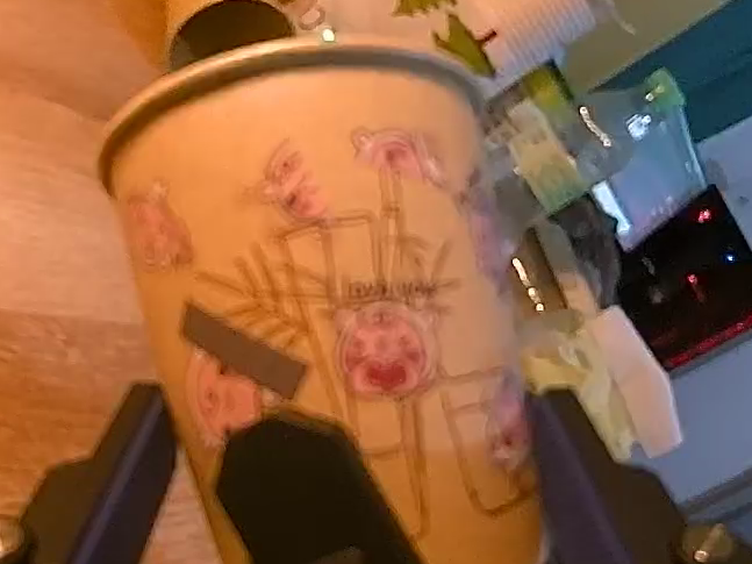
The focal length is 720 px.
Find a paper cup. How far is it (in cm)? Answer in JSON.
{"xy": [298, 193], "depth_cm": 9.8}
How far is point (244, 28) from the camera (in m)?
0.385
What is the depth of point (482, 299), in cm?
10.4
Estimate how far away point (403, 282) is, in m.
0.098
